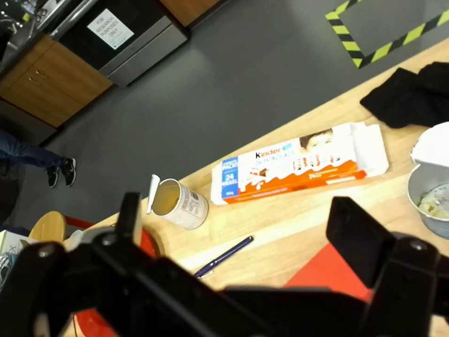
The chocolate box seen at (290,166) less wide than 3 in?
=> no
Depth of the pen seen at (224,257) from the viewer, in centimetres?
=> Depth: 62.8 cm.
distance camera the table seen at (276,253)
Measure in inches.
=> Roughly 22.5 in from the viewpoint.
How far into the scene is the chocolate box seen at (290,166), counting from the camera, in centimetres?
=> I'd say 58.6 cm.
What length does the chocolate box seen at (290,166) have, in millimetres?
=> 304 mm or so.
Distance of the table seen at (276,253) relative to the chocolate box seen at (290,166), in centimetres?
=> My estimate is 14.9 cm.
